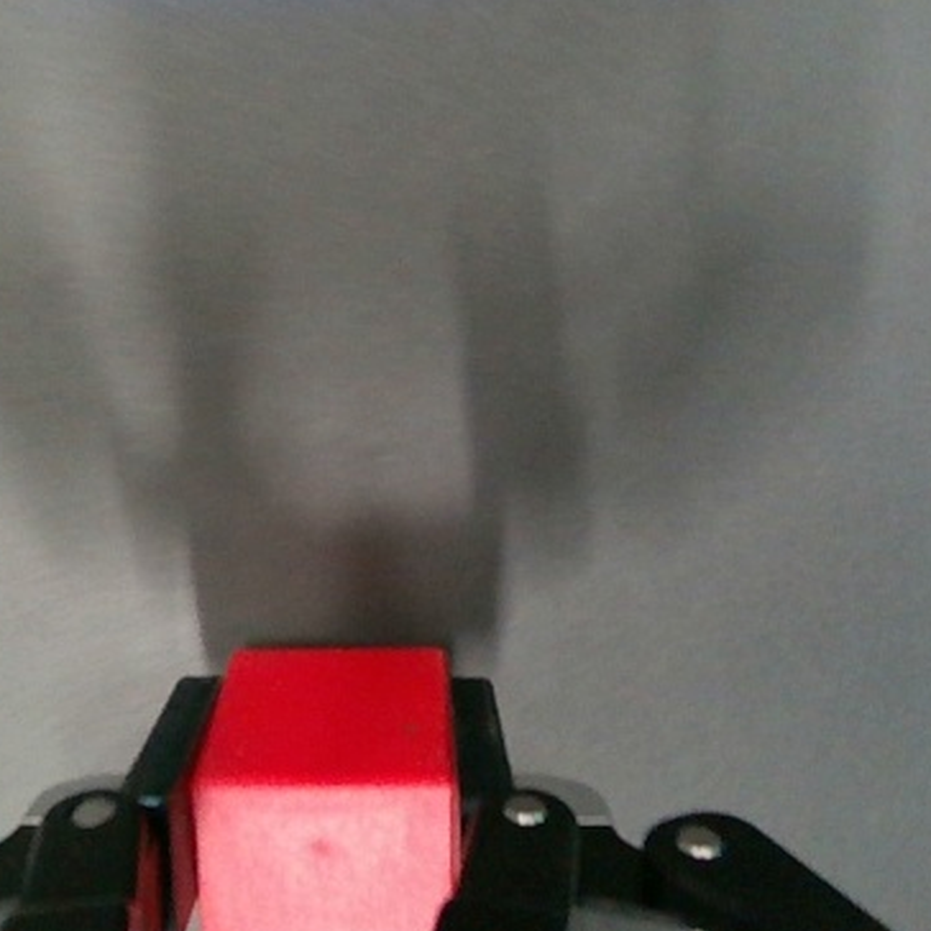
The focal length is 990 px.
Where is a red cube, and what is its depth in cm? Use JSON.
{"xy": [323, 791], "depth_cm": 11.9}
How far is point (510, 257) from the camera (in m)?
0.146
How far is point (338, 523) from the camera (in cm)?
15.9
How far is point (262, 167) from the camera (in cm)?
14.0
